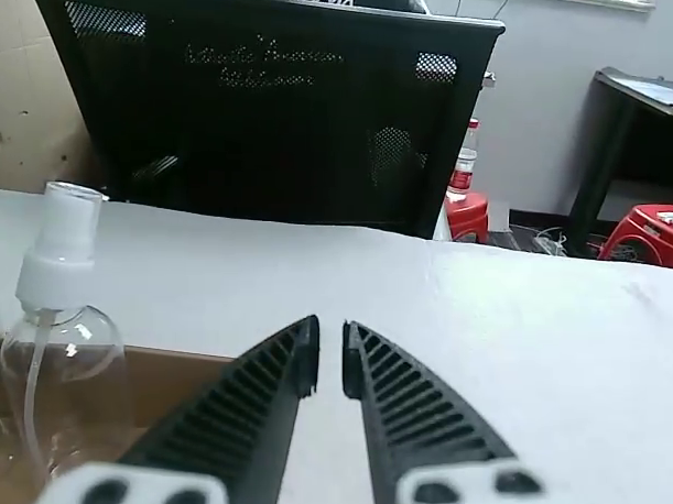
- How far back from the lens is pixel (x=239, y=424)?
- 9.3 centimeters
- How far back from the lens is pixel (x=568, y=70)?
- 192.8 centimeters
- How far back from the lens is pixel (x=190, y=419)?
- 9.4 centimeters
- How far back from the lens is pixel (x=220, y=440)?
- 8.9 centimeters
- How far back from the lens is pixel (x=585, y=124)?
- 202.3 centimeters
- How far back from the lens is pixel (x=259, y=378)?
- 10.9 centimeters
- Could you estimate how far pixel (x=420, y=386) is from the camera?
- 10.3 centimeters
- Please give distance of pixel (x=259, y=378) from pixel (x=420, y=386).
- 3.5 centimeters
